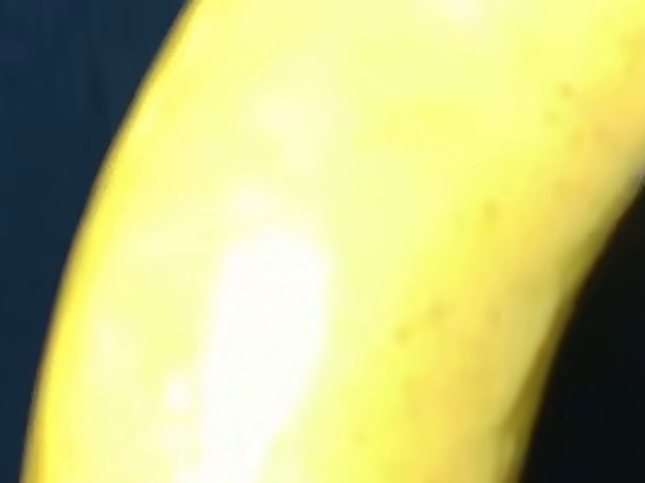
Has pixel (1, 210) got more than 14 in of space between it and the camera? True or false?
False
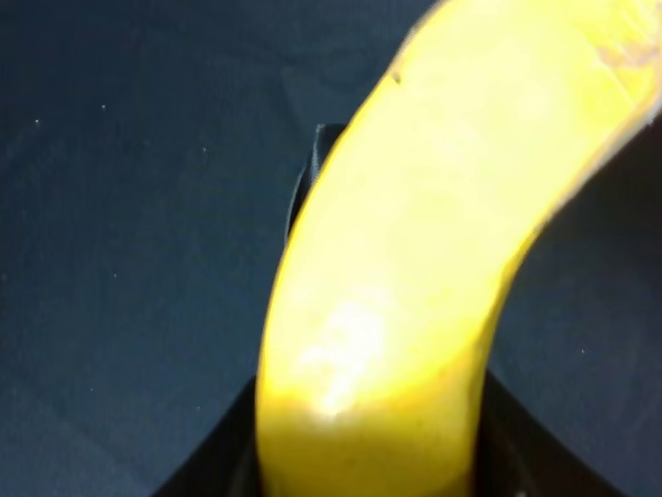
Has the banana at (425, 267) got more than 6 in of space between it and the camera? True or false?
False
